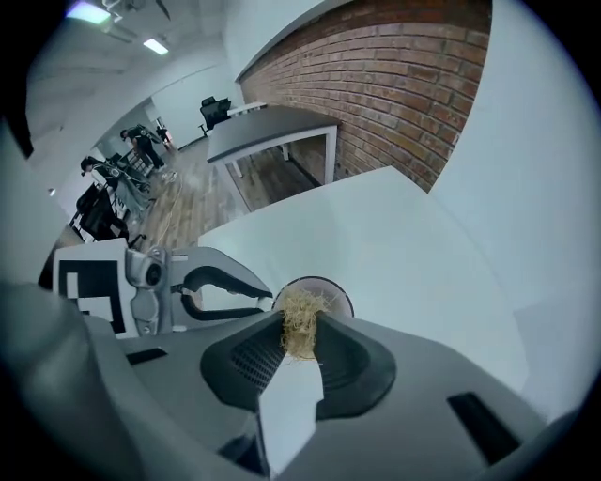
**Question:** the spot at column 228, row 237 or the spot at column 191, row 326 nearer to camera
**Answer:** spot at column 191, row 326

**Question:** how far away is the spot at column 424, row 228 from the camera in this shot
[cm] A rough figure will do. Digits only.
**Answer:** 26

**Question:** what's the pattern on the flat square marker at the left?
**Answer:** black and white blocks

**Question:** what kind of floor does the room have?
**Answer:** wood-look planks

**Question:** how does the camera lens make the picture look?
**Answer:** curved, with dark corners

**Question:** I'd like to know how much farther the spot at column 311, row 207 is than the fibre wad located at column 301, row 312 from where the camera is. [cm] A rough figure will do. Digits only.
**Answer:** 21

